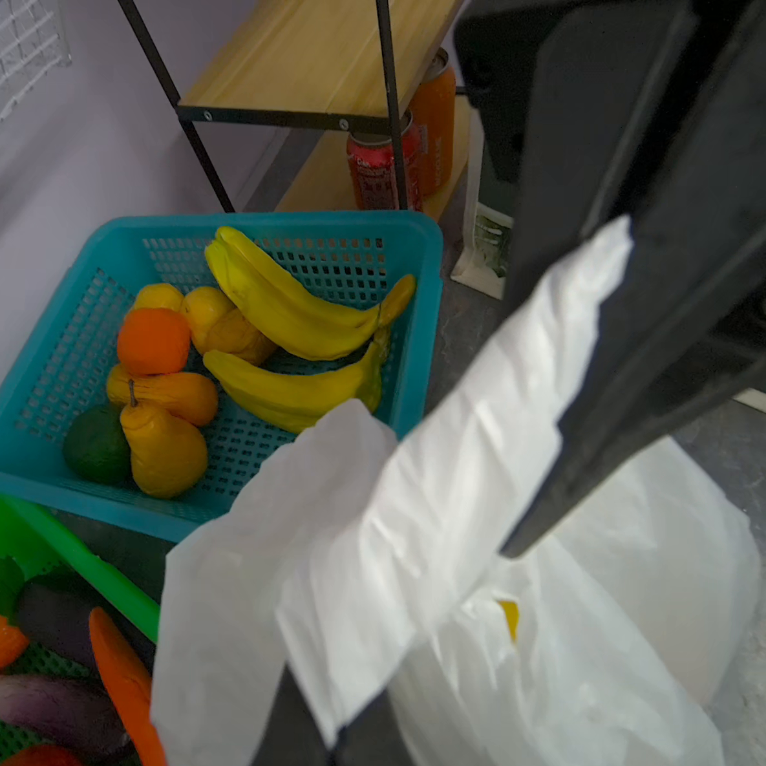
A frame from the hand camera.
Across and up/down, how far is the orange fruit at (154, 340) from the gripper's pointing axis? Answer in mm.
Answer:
Move the gripper 147mm left and 58mm down.
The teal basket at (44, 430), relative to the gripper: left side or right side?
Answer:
Left for the teal basket at (44, 430).
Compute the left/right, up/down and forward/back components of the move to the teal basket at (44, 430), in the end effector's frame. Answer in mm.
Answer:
Move 248mm left, 126mm down and 276mm forward.
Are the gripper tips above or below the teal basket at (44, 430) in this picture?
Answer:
In the picture, the gripper tips are below the teal basket at (44, 430).
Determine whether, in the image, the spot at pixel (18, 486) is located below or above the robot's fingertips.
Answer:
In the image, the spot at pixel (18, 486) is above the robot's fingertips.
